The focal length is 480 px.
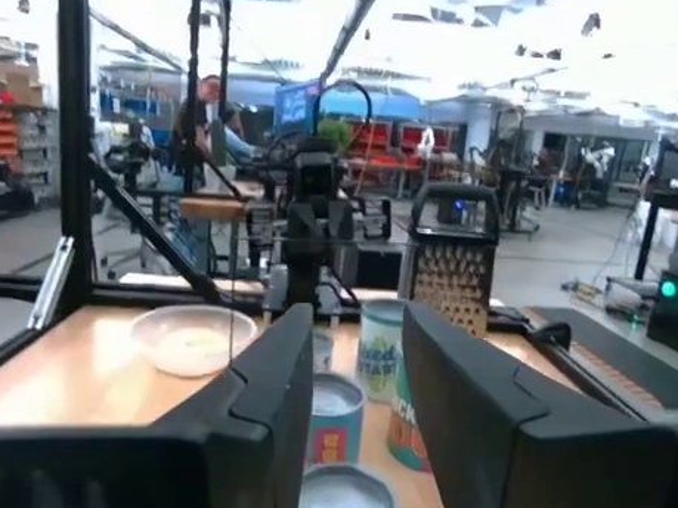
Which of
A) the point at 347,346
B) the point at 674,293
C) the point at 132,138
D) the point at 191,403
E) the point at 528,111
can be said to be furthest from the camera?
the point at 528,111

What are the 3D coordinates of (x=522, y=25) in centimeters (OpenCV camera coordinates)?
(198.4, -247.8, 525.6)

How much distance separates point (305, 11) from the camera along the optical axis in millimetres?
5010

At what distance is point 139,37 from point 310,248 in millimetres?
4935

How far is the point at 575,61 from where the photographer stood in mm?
5296

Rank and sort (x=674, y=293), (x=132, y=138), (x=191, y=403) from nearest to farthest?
(x=191, y=403) → (x=132, y=138) → (x=674, y=293)

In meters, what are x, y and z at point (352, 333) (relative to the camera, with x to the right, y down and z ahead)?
(0.020, 0.123, 0.754)

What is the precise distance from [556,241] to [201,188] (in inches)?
181.43

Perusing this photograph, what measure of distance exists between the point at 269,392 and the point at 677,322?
424.1 cm

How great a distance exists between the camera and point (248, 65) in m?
5.058

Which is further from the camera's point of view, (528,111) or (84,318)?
(528,111)

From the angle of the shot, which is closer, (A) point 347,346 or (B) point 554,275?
(A) point 347,346

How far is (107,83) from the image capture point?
15.137 feet

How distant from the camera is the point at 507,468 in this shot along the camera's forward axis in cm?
6.6

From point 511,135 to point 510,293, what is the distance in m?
2.184

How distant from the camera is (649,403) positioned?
2712 millimetres

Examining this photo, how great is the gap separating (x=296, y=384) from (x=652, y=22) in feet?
20.790

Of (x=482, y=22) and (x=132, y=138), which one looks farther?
(x=482, y=22)

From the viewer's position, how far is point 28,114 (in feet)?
14.943

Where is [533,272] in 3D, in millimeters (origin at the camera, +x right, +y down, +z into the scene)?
(1933, 184, 4858)

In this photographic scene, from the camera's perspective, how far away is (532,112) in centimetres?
546.0

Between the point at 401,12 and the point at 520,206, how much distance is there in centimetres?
254.2

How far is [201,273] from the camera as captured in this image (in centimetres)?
78.2
